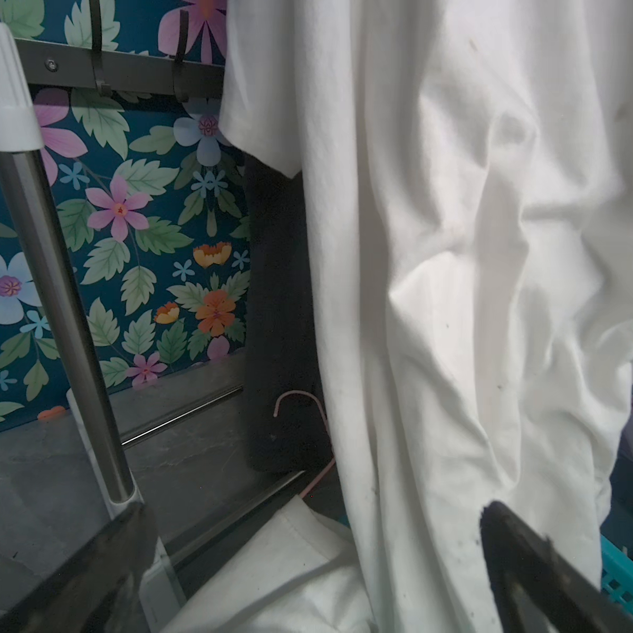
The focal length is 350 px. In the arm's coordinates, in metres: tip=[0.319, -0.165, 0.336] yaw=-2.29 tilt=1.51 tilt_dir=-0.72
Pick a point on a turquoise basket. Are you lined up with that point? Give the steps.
Turquoise basket: pixel (630, 587)
Going straight down, the gripper lands: below the image
Error right in the image ≈ 0.306 m
Error up in the image ≈ 0.104 m
Image right, in the arm's axes = (cos(yaw), sin(yaw)) = (cos(-2.29), sin(-2.29)) = (-0.659, -0.752)
Image up, in the arm's axes = (-sin(yaw), cos(yaw)) = (0.752, -0.659)
Move = error right · image right + error up · image up = 0.306 · (-0.659, -0.752) + 0.104 · (0.752, -0.659) = (-0.123, -0.299) m
Target = tip + move = (0.319, -0.165) + (-0.123, -0.299) = (0.196, -0.464) m
Distance to move = √((-0.123)² + (-0.299)²) = 0.323 m
Lined up (within 0.02 m)? 0.323 ≥ 0.02, so no
